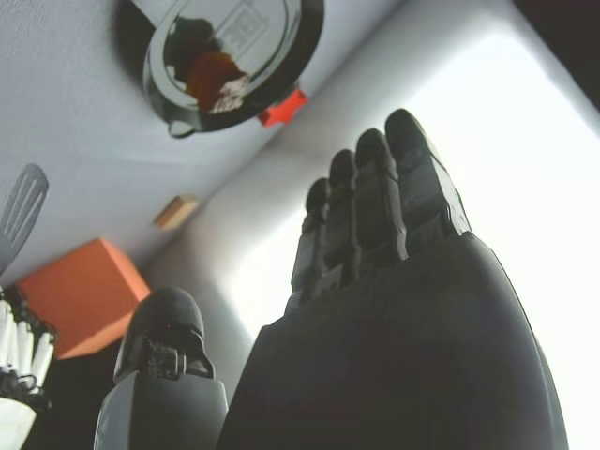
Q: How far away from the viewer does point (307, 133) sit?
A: Roughly 43.8 cm from the viewpoint.
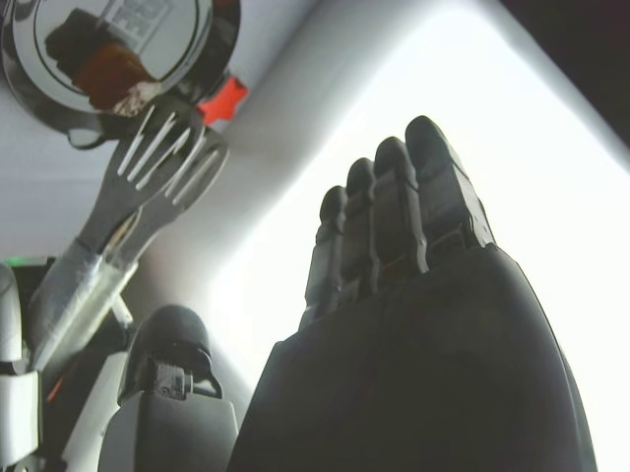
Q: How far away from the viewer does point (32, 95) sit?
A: Roughly 18.7 cm from the viewpoint.
